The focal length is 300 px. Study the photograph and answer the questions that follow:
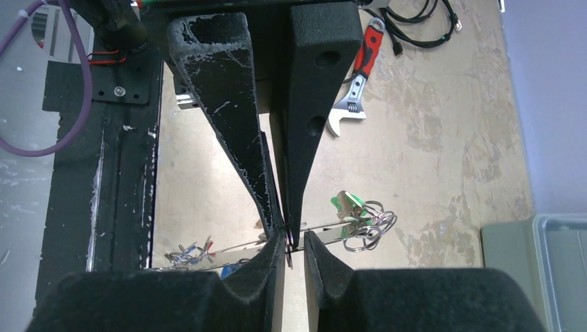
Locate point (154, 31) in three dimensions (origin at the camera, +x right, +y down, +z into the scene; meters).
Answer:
(-0.041, -0.039, 0.083)

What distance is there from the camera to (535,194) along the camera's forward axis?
2.036 feet

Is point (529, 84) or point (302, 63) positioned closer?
point (302, 63)

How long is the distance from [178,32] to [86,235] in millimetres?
369

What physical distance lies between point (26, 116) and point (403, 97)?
56.0 cm

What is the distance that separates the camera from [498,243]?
0.511 meters

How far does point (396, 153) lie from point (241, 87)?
469 millimetres

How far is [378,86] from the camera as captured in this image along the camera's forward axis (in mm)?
538

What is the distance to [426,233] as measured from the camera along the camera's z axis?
1.683 feet

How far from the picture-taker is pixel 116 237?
363 mm

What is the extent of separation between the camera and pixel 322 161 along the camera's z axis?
0.475 m

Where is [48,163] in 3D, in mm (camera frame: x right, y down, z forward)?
(-299, -7, 353)

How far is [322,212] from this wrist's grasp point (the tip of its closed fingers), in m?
0.316

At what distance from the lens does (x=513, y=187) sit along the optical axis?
1.980ft

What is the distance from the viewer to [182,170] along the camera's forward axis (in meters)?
0.407

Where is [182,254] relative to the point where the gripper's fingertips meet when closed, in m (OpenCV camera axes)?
(-0.146, 0.081, 0.230)

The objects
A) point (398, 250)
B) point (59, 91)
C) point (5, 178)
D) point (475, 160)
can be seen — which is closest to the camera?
point (5, 178)

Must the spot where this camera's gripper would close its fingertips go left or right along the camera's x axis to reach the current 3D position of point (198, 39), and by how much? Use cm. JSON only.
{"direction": "left", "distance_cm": 2.5}

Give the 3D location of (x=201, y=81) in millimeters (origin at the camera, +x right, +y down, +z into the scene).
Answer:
(-29, -26, 88)

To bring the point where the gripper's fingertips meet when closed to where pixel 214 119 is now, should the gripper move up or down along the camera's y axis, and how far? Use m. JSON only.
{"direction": "up", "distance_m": 0.044}

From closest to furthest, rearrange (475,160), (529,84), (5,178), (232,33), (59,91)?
(232,33) → (5,178) → (59,91) → (475,160) → (529,84)

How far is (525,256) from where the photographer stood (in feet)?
1.506

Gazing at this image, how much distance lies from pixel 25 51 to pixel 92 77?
7.8cm

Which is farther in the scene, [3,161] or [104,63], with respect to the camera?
[104,63]

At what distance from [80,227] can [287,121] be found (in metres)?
0.360

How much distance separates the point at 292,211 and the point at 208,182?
29.5cm

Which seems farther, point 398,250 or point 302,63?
point 398,250
